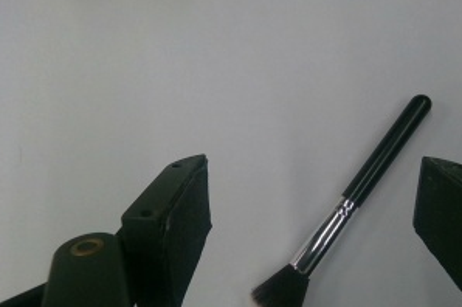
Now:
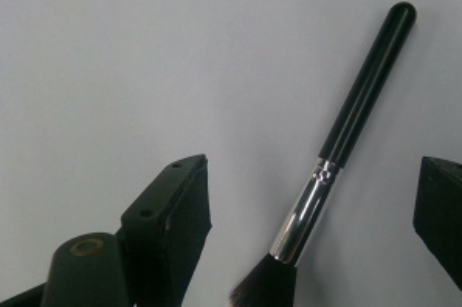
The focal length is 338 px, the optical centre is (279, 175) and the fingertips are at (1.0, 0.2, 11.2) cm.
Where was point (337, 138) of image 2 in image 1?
[357, 184]
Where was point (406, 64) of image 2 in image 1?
[419, 140]
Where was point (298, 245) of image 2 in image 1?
[314, 261]
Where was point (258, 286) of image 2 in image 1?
[276, 286]
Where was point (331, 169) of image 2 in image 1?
[349, 206]
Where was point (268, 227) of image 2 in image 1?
[293, 243]
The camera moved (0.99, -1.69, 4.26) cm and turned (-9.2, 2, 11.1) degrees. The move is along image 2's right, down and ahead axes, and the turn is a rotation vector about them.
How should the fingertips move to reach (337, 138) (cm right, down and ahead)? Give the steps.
Same point in image 1: (357, 184)
Lens distortion: small
With the camera's turn undone = (357, 184) rotated by (9.2, -2, -11.1) degrees = (341, 116)
Disparity in y = 116 - 138 = -22 px
Pixels from centre = 116 - 175 = -59 px
Depth = (focal length · move down - pixels from centre · move ahead) / disparity = (338 · (-1.69) - (-59) · 4.26) / (-22) = (-571.22 - (-251.34)) / (-22) = -319.88 / (-22) = 14.5 cm
Right of the camera = (x - centre x) · depth / focal length = (337 - 279) · 14.5 / 338 = 2.5 cm
Down from the camera = (y - centre y) · depth / focal length = (138 - 175) · 14.5 / 338 = -1.6 cm
Offset = (right, down, depth) - fingertips = (2.5, -1.6, 14.5) - (1.0, 0.2, 11.2) = (1.5, -1.8, 3.3) cm
If I closed now, would that point be between the fingertips? no
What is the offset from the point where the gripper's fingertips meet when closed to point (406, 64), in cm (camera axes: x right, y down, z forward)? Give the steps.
Same point in image 1: (419, 140)
Lens distortion: small
With the camera's turn undone = (419, 140) rotated by (9.2, -2, -11.1) degrees = (395, 59)
Disparity in x = 395 - 406 = -11 px
Pixels from centre = 395 - 279 = 116 px
Depth = (focal length · move right - pixels from centre · move ahead) / disparity = (338 · 0.99 - 116 · 4.26) / (-11) = (334.62 - 494.16) / (-11) = -159.54 / (-11) = 14.5 cm
Right of the camera = (x - centre x) · depth / focal length = (406 - 279) · 14.5 / 338 = 5.4 cm
Down from the camera = (y - centre y) · depth / focal length = (64 - 175) · 14.5 / 338 = -4.8 cm
Offset = (right, down, depth) - fingertips = (5.4, -4.8, 14.5) - (1.0, 0.2, 11.2) = (4.4, -5.0, 3.3) cm
If I closed now, would that point be between the fingertips? no
